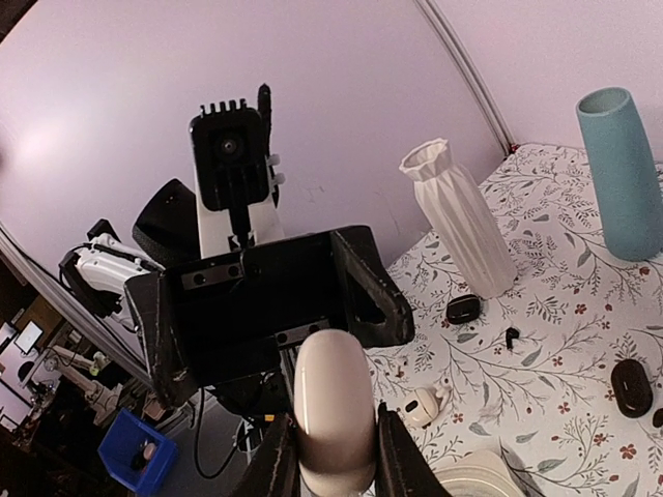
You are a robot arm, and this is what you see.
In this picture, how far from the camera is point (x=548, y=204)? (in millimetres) 545
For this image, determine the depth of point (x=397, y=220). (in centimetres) 78
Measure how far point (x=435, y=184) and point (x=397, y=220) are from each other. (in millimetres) 378
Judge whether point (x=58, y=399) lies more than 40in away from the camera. Yes.
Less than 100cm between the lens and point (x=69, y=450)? No.
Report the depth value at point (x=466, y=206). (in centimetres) 41
